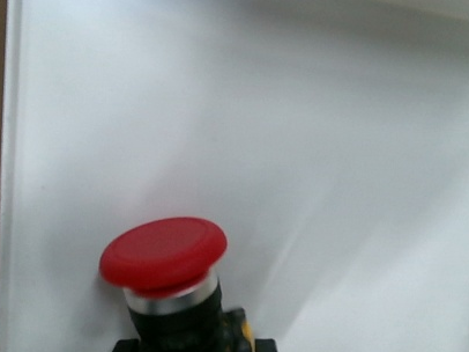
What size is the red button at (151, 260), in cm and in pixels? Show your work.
True span ≈ 3.8 cm
Opposite edges: (104, 276), (225, 236)
Span in the image = √((225 − 104)² + (276 − 236)²) = 127 px
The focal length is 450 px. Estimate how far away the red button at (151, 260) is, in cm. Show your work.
Distance = focal length × true span ÷ span in the image = 450 × 3.8 ÷ 127 = 13.5 cm
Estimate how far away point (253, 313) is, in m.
0.167
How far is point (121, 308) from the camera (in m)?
0.160
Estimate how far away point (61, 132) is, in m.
0.139
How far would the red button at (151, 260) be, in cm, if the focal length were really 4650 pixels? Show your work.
Distance = focal length × true span ÷ span in the image = 4650 × 3.8 ÷ 127 = 139.1 cm
